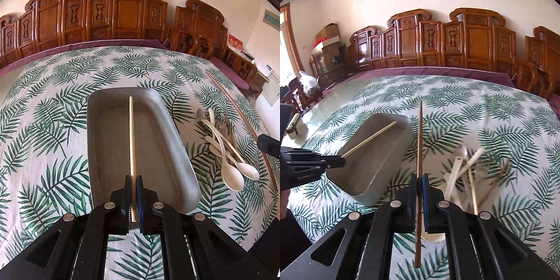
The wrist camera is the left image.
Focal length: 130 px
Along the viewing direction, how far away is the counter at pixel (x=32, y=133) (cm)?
20.0 centimetres
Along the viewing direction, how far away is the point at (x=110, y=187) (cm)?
17.7 centimetres
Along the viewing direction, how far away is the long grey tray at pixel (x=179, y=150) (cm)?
18.0 centimetres
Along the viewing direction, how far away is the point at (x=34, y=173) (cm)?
16.2 centimetres
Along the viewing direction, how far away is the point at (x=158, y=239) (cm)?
14.5 centimetres
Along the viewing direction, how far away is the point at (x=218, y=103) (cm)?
34.9 centimetres
